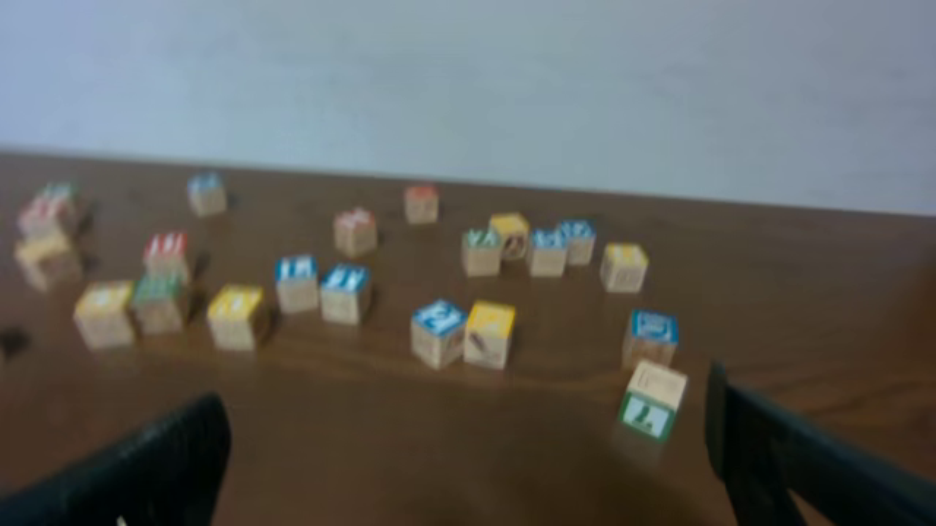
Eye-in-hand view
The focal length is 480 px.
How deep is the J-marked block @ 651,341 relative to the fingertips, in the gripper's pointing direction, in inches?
7.9 in.
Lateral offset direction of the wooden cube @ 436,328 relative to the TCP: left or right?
Left.
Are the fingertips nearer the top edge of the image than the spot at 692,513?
Yes.
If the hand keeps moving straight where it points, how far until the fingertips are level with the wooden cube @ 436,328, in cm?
20.4 cm.
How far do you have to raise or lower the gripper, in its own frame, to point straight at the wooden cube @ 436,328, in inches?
4.1 in down.
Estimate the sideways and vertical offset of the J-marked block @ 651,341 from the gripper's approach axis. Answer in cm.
12.7 cm to the right, then 11.3 cm down.
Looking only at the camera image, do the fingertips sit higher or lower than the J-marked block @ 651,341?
Lower.
